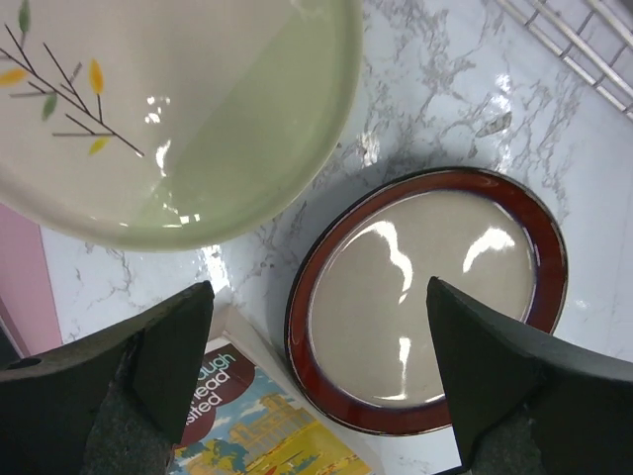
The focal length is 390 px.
Now find how far the pale yellow plate seen at (178, 119) is from the red-rimmed plate seen at (381, 307). Tell me briefly. -> Around 0.177 m.
Guess how far the pale yellow plate seen at (178, 119) is from the lens. Tell me briefly. -> Close to 0.201 m.
Looking at this photo, what's the depth of the surface at (190, 130)? Tell me briefly. -> Looks like 0.204 m.
Distance between the surface at (587, 26) and the surface at (483, 154) please
Tell me briefly. -> My estimate is 0.098 m.
In this picture, how far from the camera is the surface at (596, 365)? Tell me briefly. -> I'd estimate 0.067 m.
Would you say the red-rimmed plate seen at (381, 307) sits under 0.2 m away from the camera? -> No.
How far does the surface at (210, 399) lie from the point of view of this shot? Tell me briefly. -> That's 0.243 m.
What distance is the surface at (91, 315) from the camera at? Tell me briefly. -> The camera is 0.234 m from the surface at (91, 315).
